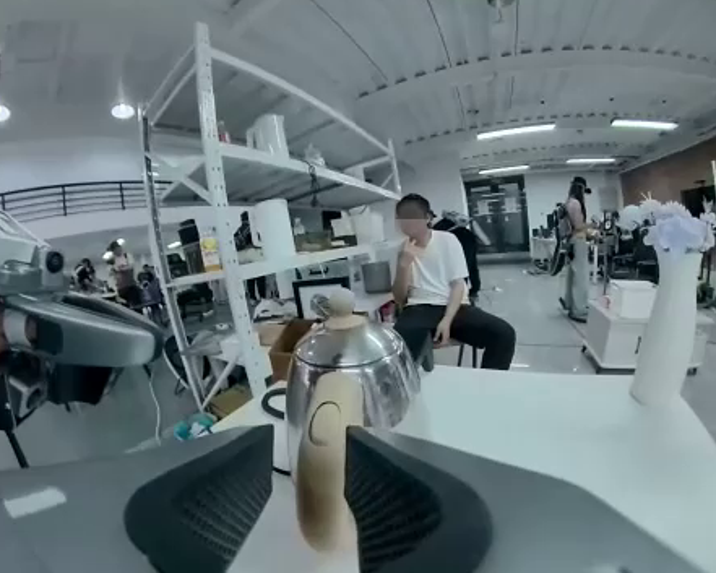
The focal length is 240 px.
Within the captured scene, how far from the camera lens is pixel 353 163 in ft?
7.644

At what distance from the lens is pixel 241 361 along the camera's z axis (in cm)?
80.6

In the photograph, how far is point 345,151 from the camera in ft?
6.537

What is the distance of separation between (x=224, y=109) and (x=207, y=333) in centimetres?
122.9

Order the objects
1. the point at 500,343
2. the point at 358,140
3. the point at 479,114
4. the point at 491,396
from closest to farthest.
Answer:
the point at 491,396 < the point at 500,343 < the point at 358,140 < the point at 479,114

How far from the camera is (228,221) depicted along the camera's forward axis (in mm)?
698

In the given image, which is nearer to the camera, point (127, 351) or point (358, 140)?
point (127, 351)

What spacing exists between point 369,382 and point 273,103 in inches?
56.54

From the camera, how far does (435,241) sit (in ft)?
4.931

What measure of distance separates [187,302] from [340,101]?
3.541 metres

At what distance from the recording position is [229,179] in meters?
0.942

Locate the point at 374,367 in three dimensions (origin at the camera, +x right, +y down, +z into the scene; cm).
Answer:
(1.3, 6.1, 18.2)

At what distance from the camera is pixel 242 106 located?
1026 mm

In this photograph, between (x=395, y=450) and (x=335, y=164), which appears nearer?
(x=395, y=450)

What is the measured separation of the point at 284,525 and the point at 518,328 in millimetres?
2866

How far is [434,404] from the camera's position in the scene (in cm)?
38.8

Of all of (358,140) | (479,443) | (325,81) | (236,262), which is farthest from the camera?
(325,81)

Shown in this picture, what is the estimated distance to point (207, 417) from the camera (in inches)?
41.35

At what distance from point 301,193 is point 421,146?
3.903 meters

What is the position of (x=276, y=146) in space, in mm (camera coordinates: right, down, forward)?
(-349, -648, 1015)

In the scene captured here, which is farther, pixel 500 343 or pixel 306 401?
pixel 500 343

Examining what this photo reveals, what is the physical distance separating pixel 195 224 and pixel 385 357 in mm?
1081

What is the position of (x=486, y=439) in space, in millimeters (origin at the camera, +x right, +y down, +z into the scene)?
(187, 207, 297)
